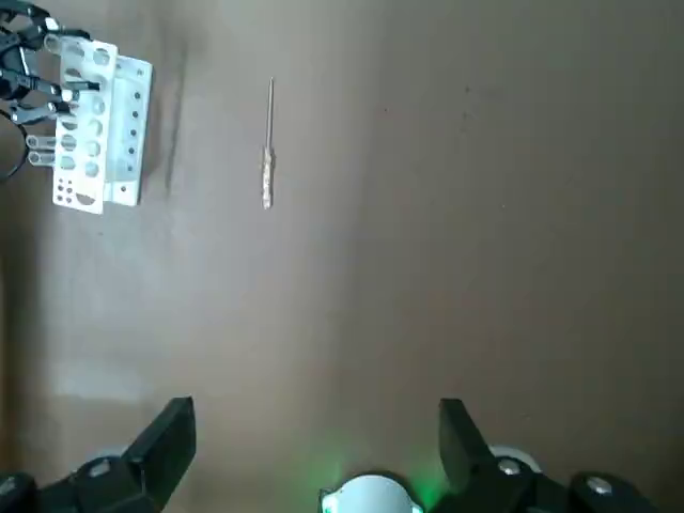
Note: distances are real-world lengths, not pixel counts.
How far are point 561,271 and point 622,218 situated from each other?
4.71 inches

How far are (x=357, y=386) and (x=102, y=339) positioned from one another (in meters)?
0.460

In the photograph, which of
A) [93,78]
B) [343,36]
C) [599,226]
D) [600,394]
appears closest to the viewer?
[93,78]

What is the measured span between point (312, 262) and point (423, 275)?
0.595 ft

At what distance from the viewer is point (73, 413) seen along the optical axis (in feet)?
2.514

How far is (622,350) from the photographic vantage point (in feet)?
2.235

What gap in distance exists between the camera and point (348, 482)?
2.493 ft

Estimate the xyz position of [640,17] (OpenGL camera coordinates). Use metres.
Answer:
(0.412, 0.334, -0.571)

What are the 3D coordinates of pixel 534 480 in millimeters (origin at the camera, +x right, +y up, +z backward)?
(43, -50, -91)

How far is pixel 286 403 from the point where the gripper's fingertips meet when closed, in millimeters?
623

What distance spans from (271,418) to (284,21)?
652mm

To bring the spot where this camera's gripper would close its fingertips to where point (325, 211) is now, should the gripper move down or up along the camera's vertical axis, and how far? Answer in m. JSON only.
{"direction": "up", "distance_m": 0.129}

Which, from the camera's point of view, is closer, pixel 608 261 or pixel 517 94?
pixel 517 94

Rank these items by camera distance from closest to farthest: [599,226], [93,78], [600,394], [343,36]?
[93,78] → [343,36] → [599,226] → [600,394]

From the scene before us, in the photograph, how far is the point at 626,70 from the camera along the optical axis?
587 mm

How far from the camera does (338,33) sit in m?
0.596

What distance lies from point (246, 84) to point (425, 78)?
0.267m

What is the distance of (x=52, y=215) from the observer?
2.234ft

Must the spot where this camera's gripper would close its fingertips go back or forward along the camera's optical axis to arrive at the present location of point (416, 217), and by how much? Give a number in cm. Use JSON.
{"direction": "forward", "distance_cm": 49.5}

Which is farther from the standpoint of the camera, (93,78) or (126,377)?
(126,377)

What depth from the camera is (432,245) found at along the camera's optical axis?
2.161 ft

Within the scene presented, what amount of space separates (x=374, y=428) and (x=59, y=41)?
2.457 ft

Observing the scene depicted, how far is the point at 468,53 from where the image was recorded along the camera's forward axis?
593 millimetres

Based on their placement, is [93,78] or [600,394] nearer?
[93,78]

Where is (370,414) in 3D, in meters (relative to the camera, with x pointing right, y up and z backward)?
(0.048, -0.277, -0.732)

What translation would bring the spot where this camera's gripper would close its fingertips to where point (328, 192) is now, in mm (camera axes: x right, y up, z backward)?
(-15, 157, -494)

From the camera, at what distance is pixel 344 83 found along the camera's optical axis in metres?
0.611
